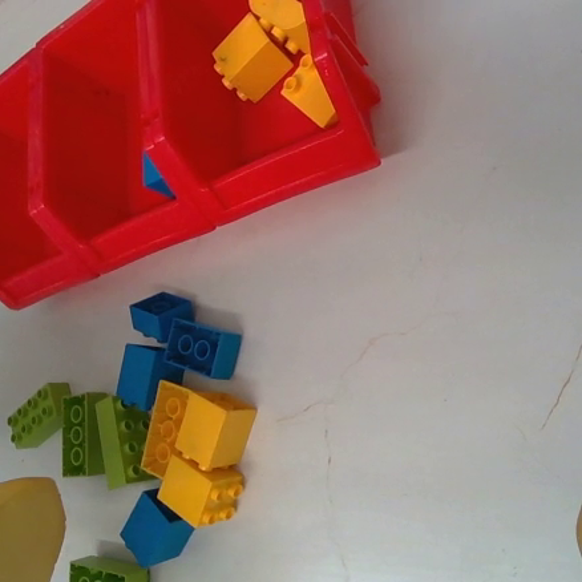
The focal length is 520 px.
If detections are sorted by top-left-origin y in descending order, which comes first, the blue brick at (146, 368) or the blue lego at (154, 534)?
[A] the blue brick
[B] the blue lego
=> B
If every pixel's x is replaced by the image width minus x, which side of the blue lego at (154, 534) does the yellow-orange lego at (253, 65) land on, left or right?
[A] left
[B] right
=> A
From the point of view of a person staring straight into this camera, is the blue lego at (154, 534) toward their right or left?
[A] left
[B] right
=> B
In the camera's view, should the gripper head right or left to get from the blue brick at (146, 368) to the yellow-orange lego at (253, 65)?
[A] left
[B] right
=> B
